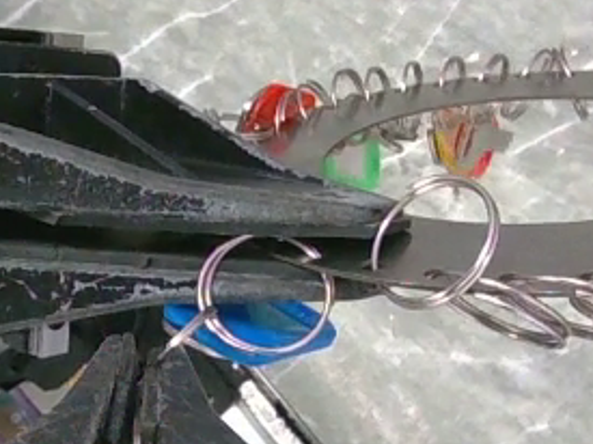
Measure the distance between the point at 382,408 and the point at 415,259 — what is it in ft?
1.14

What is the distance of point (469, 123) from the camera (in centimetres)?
23.7

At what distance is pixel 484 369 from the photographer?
18.18 inches

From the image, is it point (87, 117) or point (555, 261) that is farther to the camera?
point (87, 117)

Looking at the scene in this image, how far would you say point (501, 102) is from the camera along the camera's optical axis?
0.23 m

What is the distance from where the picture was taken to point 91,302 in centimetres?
14.8

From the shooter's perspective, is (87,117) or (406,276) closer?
(406,276)

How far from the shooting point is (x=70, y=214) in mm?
145

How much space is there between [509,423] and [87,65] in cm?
34.0

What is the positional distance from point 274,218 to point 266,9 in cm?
39.3

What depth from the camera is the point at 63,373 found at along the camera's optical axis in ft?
1.43

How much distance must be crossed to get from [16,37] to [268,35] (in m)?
0.34

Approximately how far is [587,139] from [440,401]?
0.15m

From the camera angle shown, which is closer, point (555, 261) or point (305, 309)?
point (555, 261)

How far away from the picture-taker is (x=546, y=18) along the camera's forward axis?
1.506 ft

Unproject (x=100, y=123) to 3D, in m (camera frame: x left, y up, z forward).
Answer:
(0.040, 0.020, 0.168)

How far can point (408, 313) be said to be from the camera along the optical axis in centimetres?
47.7

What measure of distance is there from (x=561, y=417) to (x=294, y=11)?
0.27 m

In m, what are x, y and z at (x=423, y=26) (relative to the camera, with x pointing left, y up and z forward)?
(-0.068, 0.107, 0.483)

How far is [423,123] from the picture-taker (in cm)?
23.5

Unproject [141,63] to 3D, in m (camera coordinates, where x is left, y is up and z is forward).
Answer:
(0.102, 0.103, 0.550)
